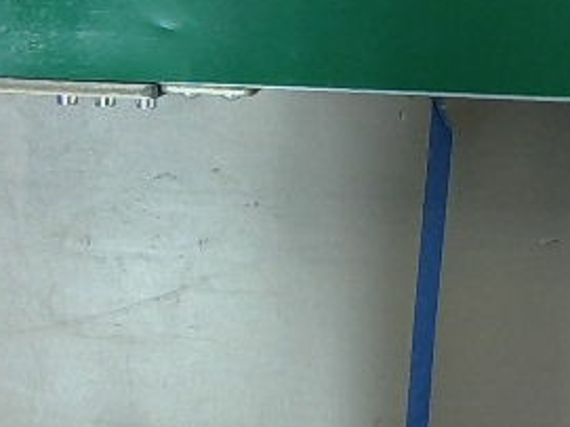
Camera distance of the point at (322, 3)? The camera is 0.338 metres from the point at (322, 3).
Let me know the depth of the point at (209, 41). 0.343 metres from the camera.
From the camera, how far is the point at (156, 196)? Roughly 0.431 metres from the viewpoint.
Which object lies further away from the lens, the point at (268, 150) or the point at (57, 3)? The point at (268, 150) is the more distant one.
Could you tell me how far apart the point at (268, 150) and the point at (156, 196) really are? That's roughly 0.053 metres.
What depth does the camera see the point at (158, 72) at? Somewhere near 0.347 metres.
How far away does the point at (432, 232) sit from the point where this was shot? About 0.426 metres from the camera.
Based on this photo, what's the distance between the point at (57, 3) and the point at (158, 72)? Somewhere around 0.042 metres.
